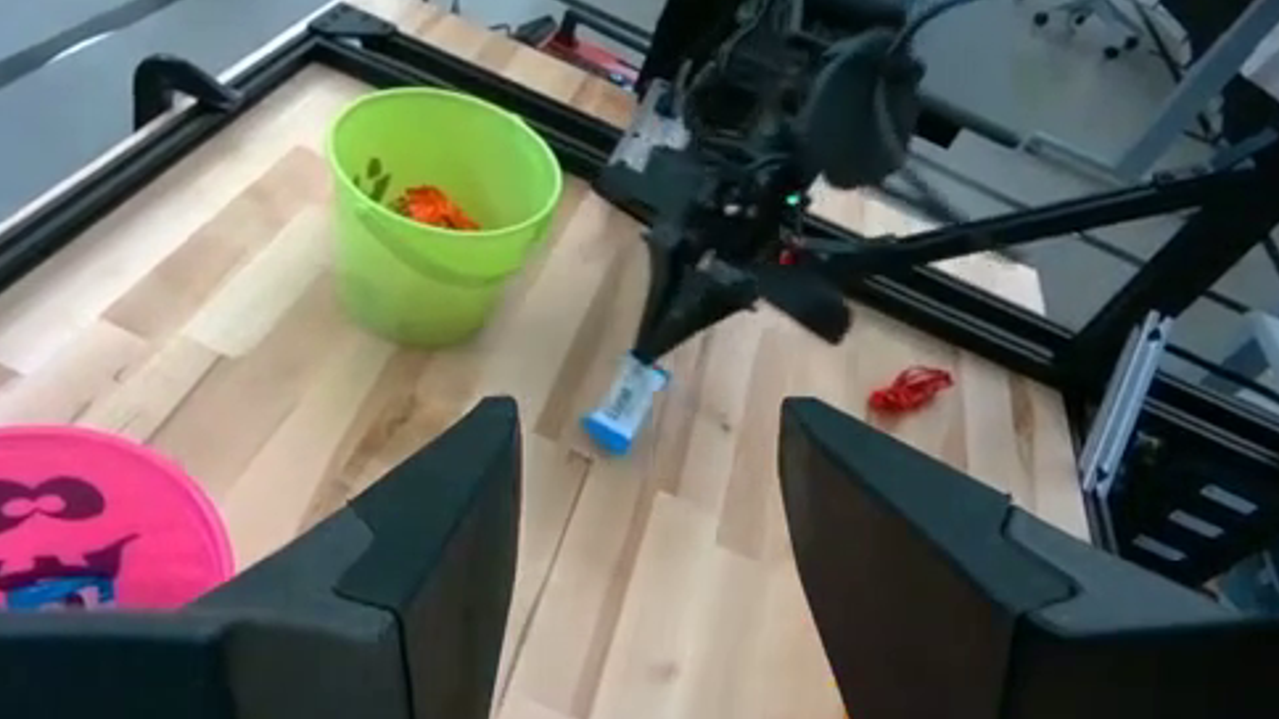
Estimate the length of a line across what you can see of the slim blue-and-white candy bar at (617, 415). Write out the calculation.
True size ≈ 6.1 cm
Edge pixels: (599, 445), (649, 365)
Size in the image = √((649 - 599)² + (445 - 365)²) = 94 px
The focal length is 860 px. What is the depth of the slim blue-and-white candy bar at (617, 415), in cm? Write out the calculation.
Depth = focal length × true size / size in the image = 860 × 6.1 / 94 = 55.8 cm
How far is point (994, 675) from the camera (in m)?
0.061
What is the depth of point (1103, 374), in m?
0.717
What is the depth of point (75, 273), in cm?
52.7
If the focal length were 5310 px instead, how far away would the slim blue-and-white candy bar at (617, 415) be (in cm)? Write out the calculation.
Depth = focal length × true size / size in the image = 5310 × 6.1 / 94 = 344.6 cm
